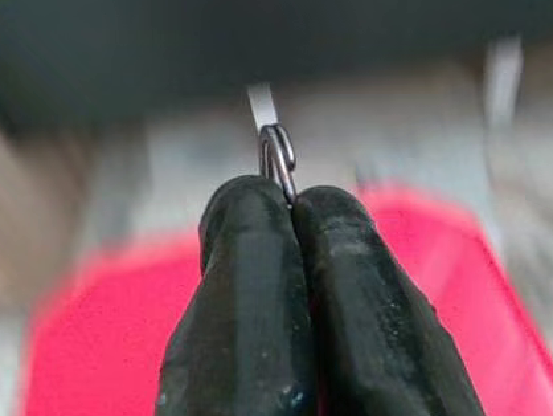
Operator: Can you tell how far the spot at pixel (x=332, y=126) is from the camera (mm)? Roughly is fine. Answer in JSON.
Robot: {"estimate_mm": 974}
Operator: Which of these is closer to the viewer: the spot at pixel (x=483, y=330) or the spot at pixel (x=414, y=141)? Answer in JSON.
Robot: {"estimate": "spot at pixel (x=483, y=330)"}
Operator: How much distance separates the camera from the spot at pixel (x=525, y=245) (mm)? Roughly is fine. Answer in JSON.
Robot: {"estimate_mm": 773}
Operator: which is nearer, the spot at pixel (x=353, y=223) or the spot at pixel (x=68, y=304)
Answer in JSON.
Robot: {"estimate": "spot at pixel (x=353, y=223)"}
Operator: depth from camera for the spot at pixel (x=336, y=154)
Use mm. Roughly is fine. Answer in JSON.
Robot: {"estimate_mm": 930}
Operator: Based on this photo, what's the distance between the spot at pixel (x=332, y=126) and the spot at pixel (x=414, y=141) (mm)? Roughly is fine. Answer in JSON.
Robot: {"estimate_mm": 150}
